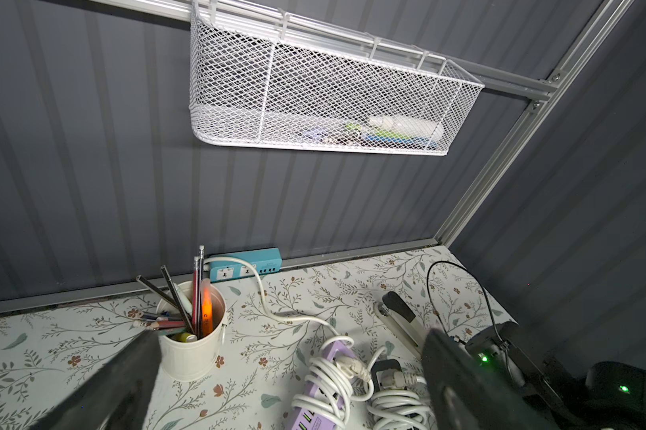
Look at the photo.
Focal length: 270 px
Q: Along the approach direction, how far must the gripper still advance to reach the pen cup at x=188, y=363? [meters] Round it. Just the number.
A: 0.17
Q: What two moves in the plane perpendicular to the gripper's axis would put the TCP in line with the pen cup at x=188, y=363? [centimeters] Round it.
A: left 14; down 29
